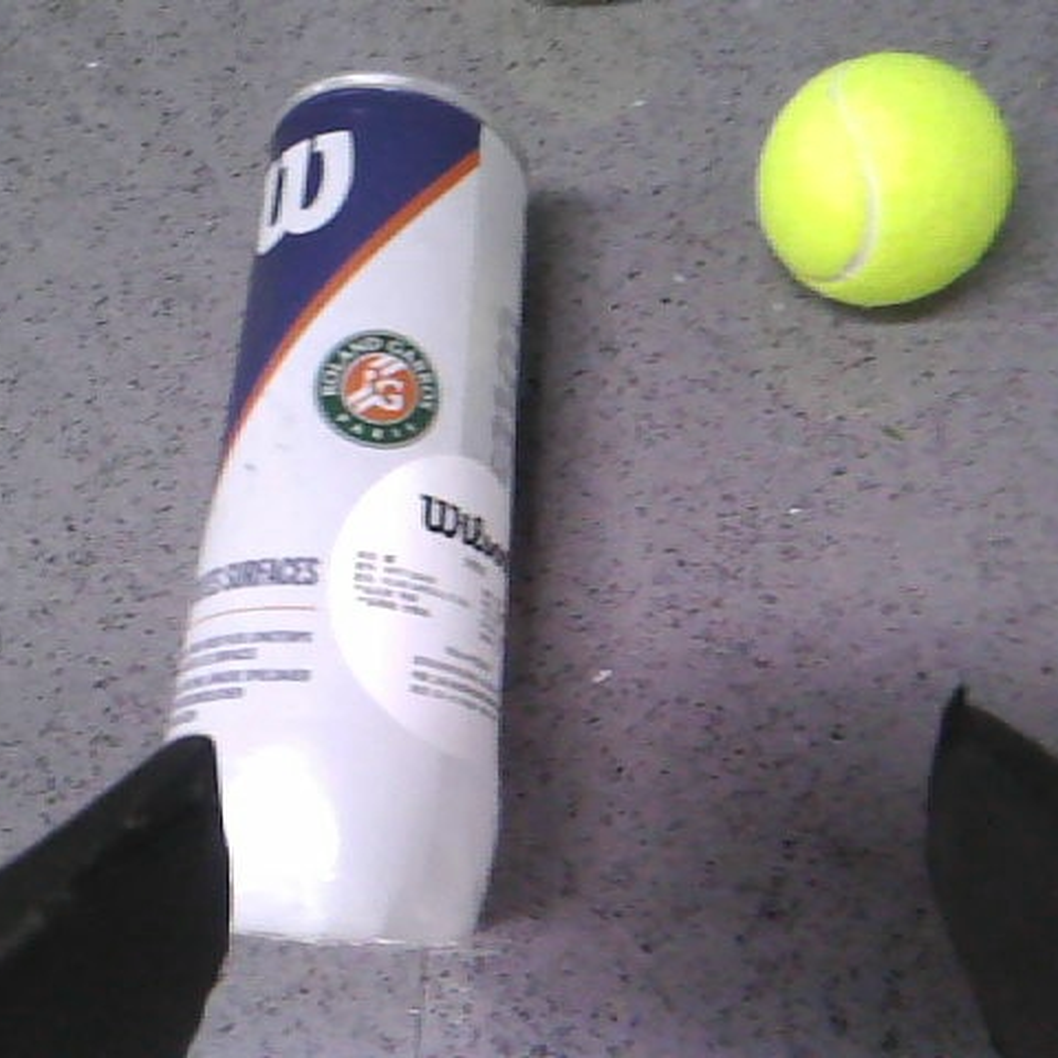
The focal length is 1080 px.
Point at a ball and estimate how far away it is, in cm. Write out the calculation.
Pixel: (882, 175)
Edges: (758, 197), (1015, 161)
Size in pixels = √((1015 - 758)² + (197 - 161)²) = 260 px
True size ≈ 6.3 cm
Distance from the camera = focal length · true size / size in pixels = 1080 · 6.3 / 260 = 26.2 cm
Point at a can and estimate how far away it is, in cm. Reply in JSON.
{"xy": [371, 508], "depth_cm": 22.4}
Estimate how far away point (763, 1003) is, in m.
0.237
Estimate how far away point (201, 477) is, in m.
0.310
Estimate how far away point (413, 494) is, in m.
0.228
